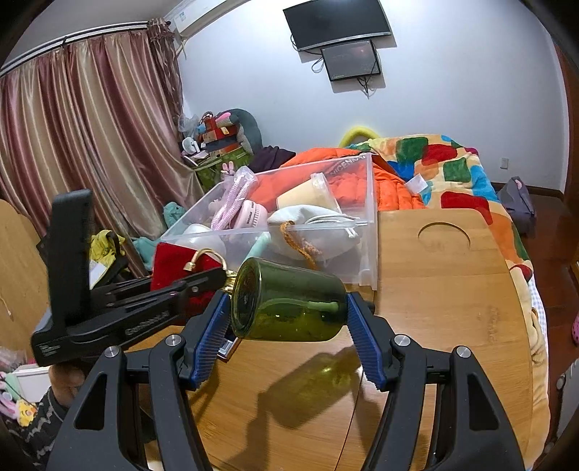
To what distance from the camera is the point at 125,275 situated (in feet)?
4.39

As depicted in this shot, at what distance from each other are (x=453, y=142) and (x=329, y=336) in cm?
96.2

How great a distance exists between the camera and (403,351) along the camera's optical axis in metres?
0.07

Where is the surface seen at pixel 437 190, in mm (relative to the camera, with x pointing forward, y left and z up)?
(548, -457, 151)

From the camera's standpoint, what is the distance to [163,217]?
6.009 feet

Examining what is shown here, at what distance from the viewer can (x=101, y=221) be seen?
1.29 m

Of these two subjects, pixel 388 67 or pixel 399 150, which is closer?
pixel 399 150

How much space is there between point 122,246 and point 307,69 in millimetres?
1939

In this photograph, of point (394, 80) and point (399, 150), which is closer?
point (399, 150)

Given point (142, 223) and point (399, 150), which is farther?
point (142, 223)

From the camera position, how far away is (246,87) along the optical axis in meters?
1.65

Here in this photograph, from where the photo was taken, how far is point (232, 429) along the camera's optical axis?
122 mm

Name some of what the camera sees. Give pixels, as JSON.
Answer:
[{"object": "dark green glass bottle", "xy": [290, 308]}]

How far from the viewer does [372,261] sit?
17.9 cm

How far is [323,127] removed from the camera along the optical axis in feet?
5.47

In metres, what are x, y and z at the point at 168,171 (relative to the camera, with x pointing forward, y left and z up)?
(1.754, 1.049, 0.626)

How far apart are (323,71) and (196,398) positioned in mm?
1923

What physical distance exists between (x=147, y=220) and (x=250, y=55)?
1708 millimetres
